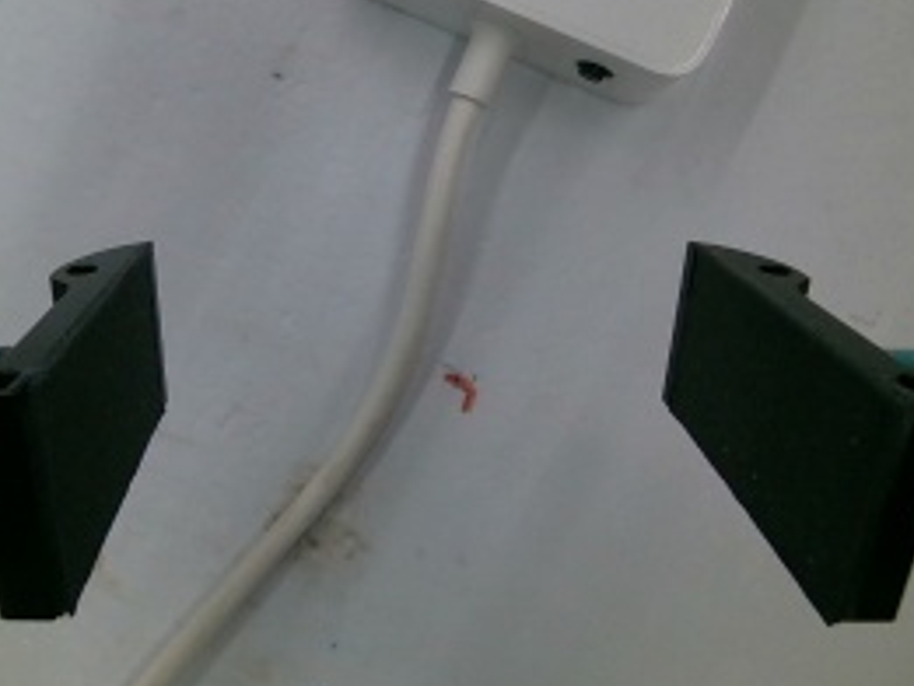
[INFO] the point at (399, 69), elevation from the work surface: 0.0cm
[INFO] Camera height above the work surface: 19.6cm
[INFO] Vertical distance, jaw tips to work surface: 8.3cm
